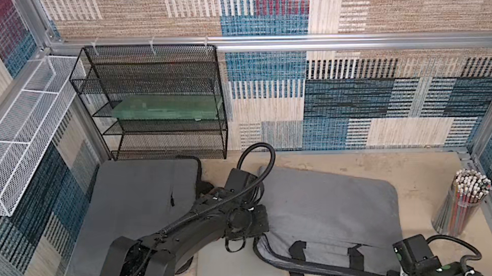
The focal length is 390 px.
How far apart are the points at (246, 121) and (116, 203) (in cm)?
44.6
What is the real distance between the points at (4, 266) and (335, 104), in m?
0.914
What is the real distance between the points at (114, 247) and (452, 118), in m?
1.048
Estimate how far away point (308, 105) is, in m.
1.146
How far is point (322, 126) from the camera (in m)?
1.209
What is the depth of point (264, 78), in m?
1.071
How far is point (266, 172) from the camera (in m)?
0.748
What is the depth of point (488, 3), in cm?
90.9
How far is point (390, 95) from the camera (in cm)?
112.1
